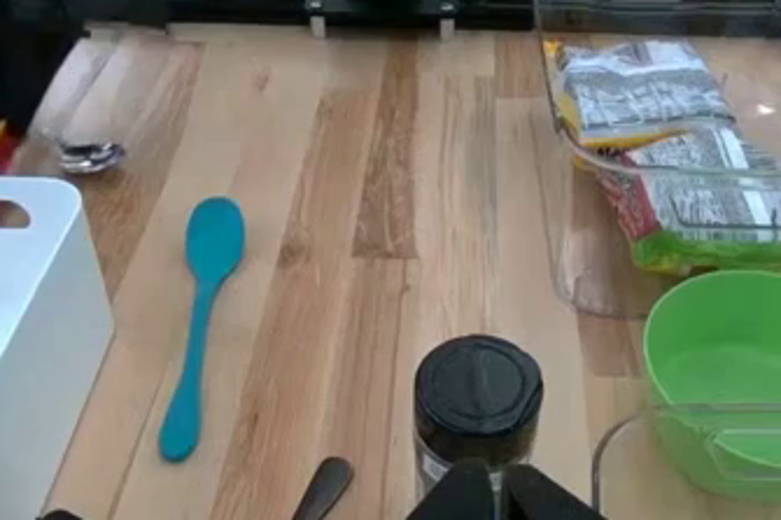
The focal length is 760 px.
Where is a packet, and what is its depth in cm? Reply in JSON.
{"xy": [637, 85], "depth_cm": 51.2}
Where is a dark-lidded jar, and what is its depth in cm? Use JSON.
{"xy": [481, 388], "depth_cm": 25.6}
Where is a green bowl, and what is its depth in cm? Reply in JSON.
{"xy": [756, 339], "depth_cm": 39.6}
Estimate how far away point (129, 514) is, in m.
0.34
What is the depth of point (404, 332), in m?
0.42
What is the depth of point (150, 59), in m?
0.61
